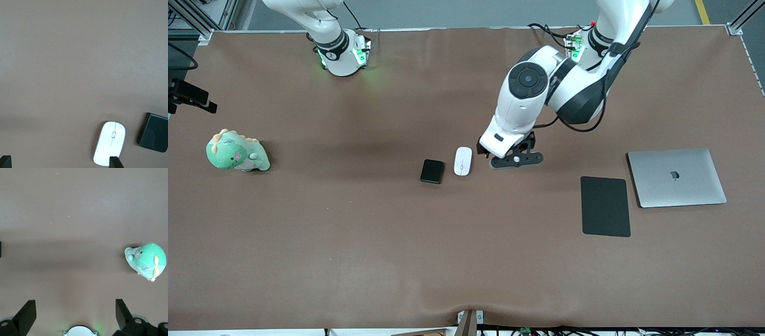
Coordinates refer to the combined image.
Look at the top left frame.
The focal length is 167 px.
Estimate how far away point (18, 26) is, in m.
0.353
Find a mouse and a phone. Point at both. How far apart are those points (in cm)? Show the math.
Mouse: pixel (110, 141), depth ≈ 37.8 cm
Phone: pixel (157, 132), depth ≈ 39.0 cm
Difference in the image plane ≈ 11.7 cm
Depth difference = 39.0 - 37.8 = 1.2 cm
Total distance = √(difference in the image plane² + depth difference²) = √(11.7² + 1.2²) = 11.8 cm
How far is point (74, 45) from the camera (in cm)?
36.3
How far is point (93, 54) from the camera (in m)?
0.368
